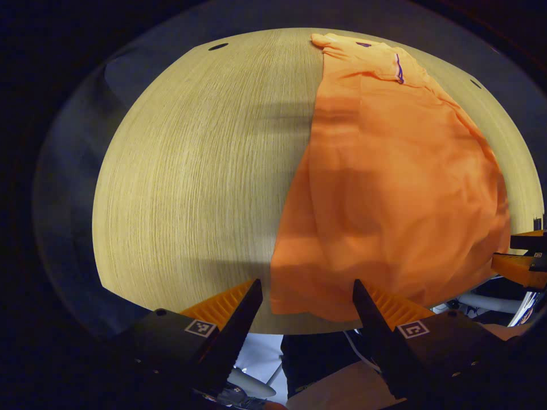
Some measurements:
Tell me the distance from the viewpoint to the surface at (276,90).
A. 182 millimeters
B. 342 millimeters
C. 641 millimeters
D. 97 millimeters
A.
How far is the surface at (191,251) from where the picture was taken?
A. 710 millimeters
B. 159 millimeters
C. 1500 millimeters
D. 336 millimeters
B.
Can you see whether the surface at (197,94) or the surface at (182,229) is farther from the camera?
A. the surface at (197,94)
B. the surface at (182,229)
A.
depth of the surface at (375,148)
A. 43 millimeters
B. 153 millimeters
C. 81 millimeters
D. 23 millimeters
B.
Depth to the surface at (229,139), please.
A. 1064 millimeters
B. 175 millimeters
C. 320 millimeters
D. 583 millimeters
B.
If I drew a straight line from the surface at (267,203) to the surface at (182,229), how long would it be?
A. 42 millimeters
B. 90 millimeters
B.
In this picture, how far from the camera is the surface at (267,203)?
A. 111 millimeters
B. 159 millimeters
B.
If you stretched a string from the surface at (375,148) straight to the surface at (191,251), how long would it be?
A. 100 millimeters
B. 213 millimeters
B.
